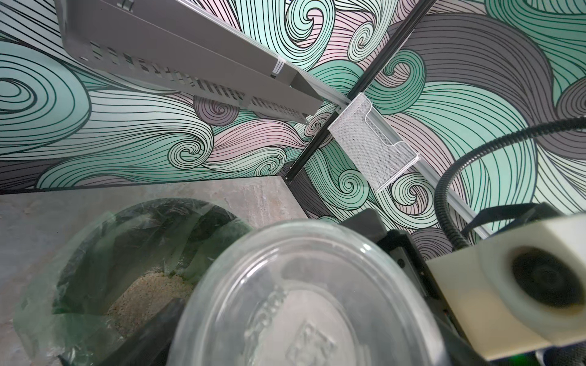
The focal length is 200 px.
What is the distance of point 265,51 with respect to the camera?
1.394 feet

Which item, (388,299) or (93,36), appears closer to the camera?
(388,299)

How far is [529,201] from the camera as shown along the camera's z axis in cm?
50.2

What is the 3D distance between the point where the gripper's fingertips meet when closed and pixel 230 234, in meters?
0.21

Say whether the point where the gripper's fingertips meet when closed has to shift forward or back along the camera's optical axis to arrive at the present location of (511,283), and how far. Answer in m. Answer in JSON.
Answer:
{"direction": "back", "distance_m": 0.019}

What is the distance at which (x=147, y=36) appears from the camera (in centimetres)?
20.9

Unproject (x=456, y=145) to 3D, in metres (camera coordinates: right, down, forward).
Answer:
(0.477, -0.112, 0.584)

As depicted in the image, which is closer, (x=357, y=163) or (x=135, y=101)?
(x=135, y=101)

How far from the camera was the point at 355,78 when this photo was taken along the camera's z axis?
0.69m

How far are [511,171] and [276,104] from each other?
612 millimetres

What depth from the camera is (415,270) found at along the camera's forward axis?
139 mm

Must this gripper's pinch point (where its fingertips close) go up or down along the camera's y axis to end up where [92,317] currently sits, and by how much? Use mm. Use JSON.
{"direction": "down", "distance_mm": 47}

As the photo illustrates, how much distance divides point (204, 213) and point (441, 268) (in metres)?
0.25

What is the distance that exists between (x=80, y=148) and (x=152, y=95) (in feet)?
0.56

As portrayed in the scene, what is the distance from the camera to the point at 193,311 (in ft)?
0.20

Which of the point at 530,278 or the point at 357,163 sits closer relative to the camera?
the point at 530,278

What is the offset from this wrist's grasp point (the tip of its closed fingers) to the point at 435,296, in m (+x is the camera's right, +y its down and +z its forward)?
(0.090, 0.013, 0.031)

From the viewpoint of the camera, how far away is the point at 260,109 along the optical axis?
35.9 centimetres

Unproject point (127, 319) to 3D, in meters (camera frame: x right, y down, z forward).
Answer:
(-0.248, 0.190, 0.314)

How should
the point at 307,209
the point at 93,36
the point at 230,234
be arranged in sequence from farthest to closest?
the point at 307,209 > the point at 230,234 > the point at 93,36

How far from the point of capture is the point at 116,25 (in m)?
0.19

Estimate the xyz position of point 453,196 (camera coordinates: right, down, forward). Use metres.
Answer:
(0.461, 0.027, 0.576)

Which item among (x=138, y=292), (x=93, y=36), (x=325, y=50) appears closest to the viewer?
(x=93, y=36)

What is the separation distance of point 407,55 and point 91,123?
0.83 m

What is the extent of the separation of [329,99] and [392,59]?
24.3cm

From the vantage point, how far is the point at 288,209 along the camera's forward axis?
779 mm

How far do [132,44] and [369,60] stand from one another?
25.91 inches
